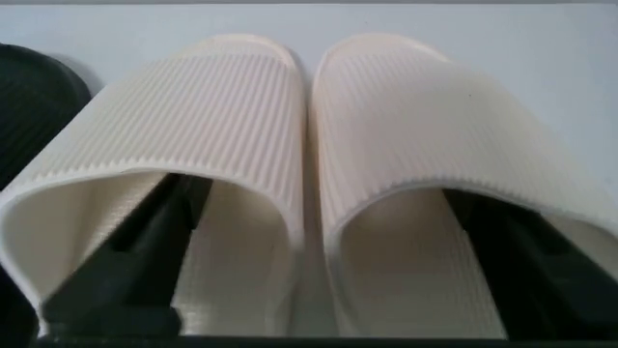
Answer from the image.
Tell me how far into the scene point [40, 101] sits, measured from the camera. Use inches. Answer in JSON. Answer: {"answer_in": 6.5}
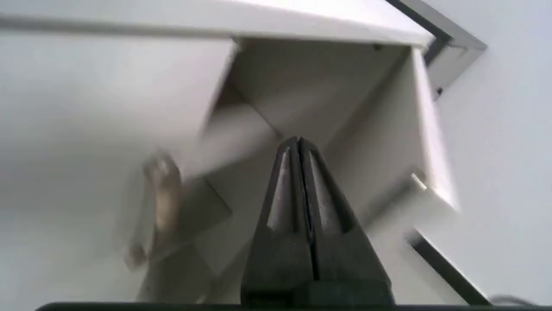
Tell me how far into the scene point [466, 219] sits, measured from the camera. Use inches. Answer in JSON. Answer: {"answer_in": 36.4}
